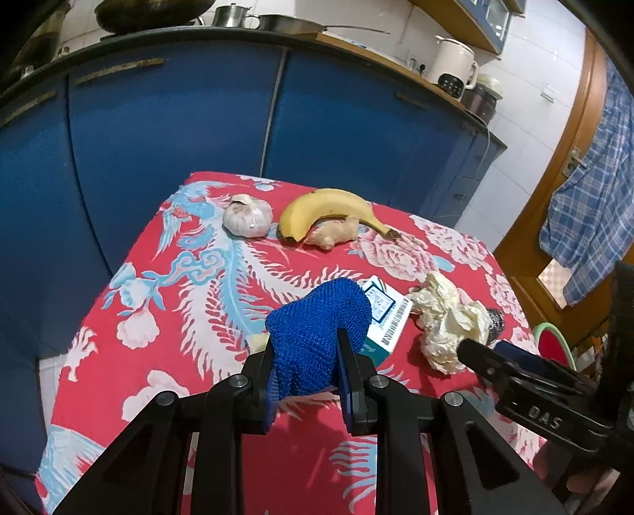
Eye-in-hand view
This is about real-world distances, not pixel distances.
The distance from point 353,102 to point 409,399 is 56.3 cm.
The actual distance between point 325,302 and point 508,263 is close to 143.5 cm.
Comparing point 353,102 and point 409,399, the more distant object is point 353,102.
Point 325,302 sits 12.2 cm from the camera.
